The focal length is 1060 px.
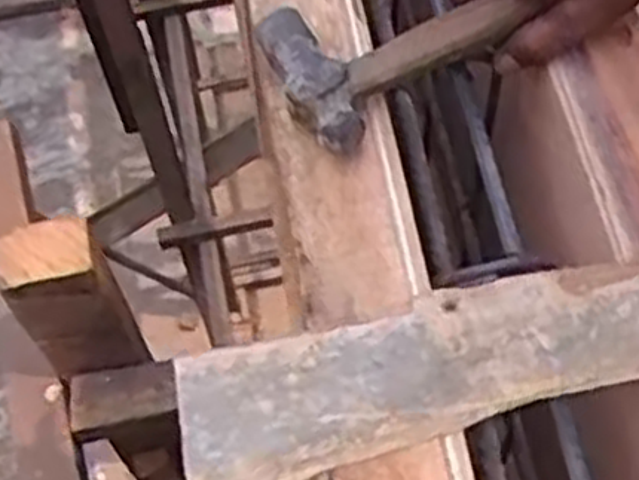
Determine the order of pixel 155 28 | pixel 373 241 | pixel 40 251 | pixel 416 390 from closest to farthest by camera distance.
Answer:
pixel 416 390
pixel 373 241
pixel 40 251
pixel 155 28

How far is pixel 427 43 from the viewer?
60.6 centimetres

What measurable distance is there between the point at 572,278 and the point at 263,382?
16.6cm

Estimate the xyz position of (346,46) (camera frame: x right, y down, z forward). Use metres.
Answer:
(0.016, -0.116, 0.631)

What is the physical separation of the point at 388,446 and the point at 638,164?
215 millimetres

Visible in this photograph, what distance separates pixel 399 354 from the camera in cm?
52.2

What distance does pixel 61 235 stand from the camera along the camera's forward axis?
2.681 ft

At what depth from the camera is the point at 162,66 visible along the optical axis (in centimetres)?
242.0

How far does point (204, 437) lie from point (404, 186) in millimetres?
183

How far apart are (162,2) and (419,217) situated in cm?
190.3

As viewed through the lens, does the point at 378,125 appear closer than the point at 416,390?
No

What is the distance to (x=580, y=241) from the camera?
2.326 feet

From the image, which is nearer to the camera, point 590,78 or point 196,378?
point 196,378

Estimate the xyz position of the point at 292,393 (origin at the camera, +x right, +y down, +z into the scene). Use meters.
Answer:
(-0.013, 0.074, 0.518)

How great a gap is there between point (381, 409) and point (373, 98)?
0.182 meters

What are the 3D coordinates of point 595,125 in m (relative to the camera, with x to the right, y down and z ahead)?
(0.157, -0.065, 0.592)

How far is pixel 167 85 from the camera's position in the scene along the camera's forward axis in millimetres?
2434

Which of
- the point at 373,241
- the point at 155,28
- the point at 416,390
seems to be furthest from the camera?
the point at 155,28

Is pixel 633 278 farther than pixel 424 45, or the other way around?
pixel 424 45

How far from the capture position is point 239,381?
1.710ft

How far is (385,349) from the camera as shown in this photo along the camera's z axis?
523 mm

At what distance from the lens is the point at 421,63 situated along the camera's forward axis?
60.3cm

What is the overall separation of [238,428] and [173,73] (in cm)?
198.6
